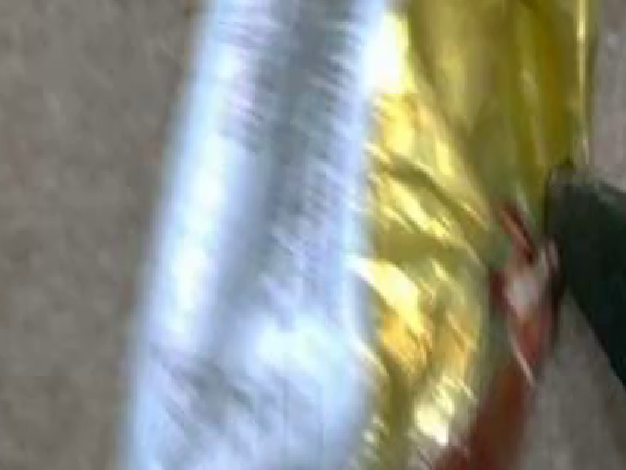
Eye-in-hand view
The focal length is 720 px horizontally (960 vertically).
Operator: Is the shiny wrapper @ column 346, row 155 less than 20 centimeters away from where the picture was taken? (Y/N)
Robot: Y
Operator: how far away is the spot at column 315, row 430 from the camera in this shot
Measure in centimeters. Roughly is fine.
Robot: About 11 centimeters
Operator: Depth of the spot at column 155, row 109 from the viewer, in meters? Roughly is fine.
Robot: About 0.14 meters
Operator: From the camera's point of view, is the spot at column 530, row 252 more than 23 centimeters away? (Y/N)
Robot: N
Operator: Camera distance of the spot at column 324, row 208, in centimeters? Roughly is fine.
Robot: About 11 centimeters
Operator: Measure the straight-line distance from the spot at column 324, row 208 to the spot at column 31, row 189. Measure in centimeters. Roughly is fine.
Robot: About 6 centimeters
